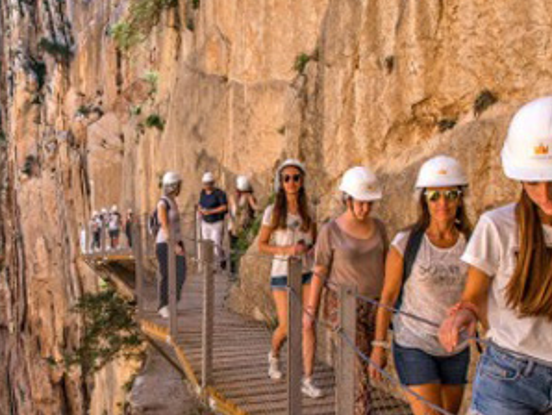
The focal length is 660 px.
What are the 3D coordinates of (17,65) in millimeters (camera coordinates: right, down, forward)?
(-9596, -5272, 24208)

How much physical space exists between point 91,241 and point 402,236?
13.1 meters

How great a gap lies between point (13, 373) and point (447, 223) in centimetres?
2205

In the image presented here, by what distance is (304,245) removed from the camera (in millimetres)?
4804

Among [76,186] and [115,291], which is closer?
[115,291]

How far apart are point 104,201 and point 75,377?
526 cm

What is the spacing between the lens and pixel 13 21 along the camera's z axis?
82.3 feet

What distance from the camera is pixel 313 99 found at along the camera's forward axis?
7567mm

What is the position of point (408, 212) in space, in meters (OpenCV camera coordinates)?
(1.01, 0.05, 5.43)

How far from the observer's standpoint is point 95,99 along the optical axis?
68.4ft

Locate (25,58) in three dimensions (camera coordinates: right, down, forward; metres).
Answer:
(-9.34, -5.55, 24.33)

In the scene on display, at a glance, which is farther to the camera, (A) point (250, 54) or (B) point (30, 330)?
(B) point (30, 330)

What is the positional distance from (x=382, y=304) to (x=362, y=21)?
3975 millimetres

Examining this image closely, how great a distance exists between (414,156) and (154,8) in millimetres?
11725

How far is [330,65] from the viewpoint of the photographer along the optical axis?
23.4 feet

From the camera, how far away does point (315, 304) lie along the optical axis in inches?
165

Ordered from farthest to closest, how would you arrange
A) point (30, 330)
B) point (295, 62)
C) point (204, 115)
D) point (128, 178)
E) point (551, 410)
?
1. point (30, 330)
2. point (128, 178)
3. point (204, 115)
4. point (295, 62)
5. point (551, 410)

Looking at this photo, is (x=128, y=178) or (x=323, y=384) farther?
(x=128, y=178)

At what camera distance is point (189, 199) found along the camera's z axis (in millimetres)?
12344

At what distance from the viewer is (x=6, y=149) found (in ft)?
81.8

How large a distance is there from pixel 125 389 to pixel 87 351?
2.51 metres

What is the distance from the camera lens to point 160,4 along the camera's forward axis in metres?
15.7

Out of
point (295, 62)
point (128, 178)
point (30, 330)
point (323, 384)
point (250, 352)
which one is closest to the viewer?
point (323, 384)
